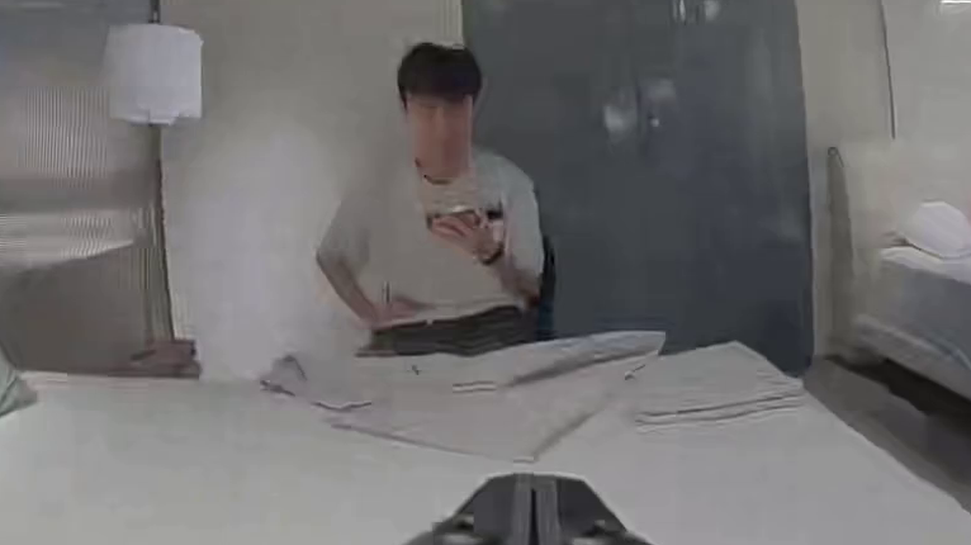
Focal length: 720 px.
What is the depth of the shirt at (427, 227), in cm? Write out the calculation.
Real size ≈ 34.7 cm
Endpoints: (422, 177), (438, 318)
Apparent size = √((438 - 422)² + (318 - 177)²) = 142 px
Depth = focal length × real size / apparent size = 720 × 34.7 / 142 = 175.9 cm
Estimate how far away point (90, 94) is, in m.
2.324
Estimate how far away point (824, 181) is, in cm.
301.6
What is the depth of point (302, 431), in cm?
104.7
